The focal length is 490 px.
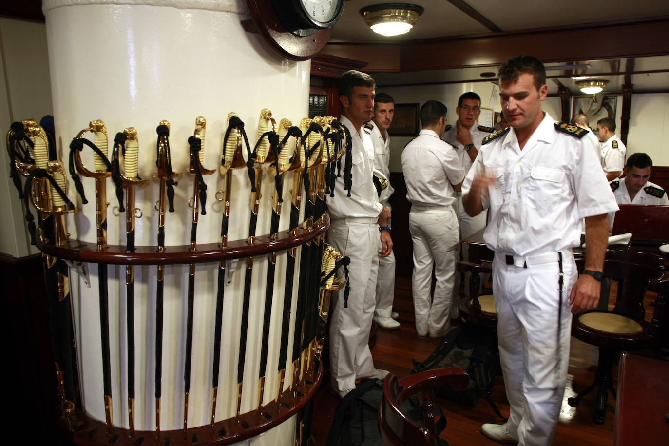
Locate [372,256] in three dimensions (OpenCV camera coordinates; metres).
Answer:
(0.21, 0.19, 2.70)

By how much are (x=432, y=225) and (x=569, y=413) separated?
151cm

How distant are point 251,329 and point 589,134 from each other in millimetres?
1543

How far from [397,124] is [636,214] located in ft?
9.28

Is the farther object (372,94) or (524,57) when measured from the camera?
(372,94)

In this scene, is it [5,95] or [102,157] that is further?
[5,95]

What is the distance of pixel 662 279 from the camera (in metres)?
2.58

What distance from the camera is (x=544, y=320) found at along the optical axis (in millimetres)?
1971

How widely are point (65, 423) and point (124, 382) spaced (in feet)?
0.63

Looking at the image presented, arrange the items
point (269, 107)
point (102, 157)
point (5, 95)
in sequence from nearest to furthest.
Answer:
point (102, 157), point (269, 107), point (5, 95)

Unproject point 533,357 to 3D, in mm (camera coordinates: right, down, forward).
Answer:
(819, 551, 2010)

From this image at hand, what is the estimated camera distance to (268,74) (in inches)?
50.5

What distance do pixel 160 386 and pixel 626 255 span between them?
258 cm

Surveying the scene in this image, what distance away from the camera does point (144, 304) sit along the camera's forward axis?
123cm

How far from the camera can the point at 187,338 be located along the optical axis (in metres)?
1.24

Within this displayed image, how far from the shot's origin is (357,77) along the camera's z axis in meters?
2.61

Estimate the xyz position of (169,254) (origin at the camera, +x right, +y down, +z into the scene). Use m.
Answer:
(-0.38, 0.07, 1.14)

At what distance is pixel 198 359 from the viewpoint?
131cm

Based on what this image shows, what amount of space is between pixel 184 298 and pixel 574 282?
61.2 inches

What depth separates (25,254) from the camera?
6.11 feet

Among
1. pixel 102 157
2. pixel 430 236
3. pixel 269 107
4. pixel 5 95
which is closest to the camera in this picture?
pixel 102 157

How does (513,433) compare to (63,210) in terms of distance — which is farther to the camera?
(513,433)

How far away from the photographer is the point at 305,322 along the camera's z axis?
1484 millimetres
